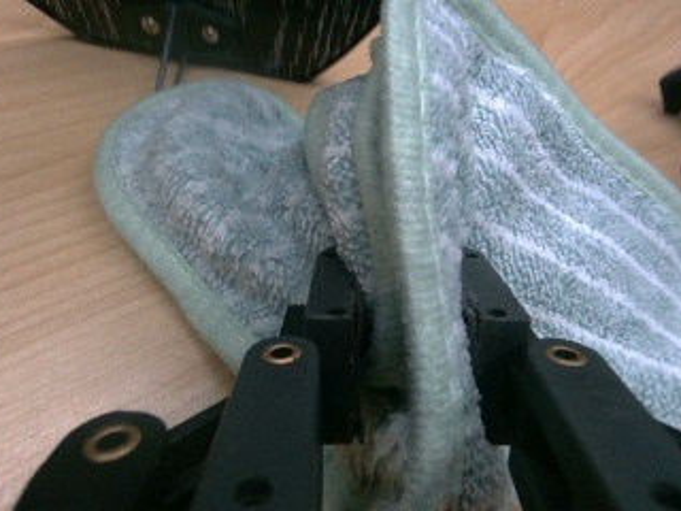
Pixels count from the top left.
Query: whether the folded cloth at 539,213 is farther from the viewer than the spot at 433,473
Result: Yes
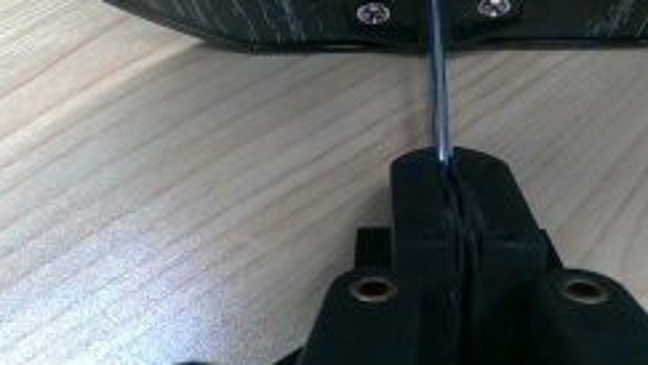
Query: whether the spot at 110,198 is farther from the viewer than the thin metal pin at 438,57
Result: Yes
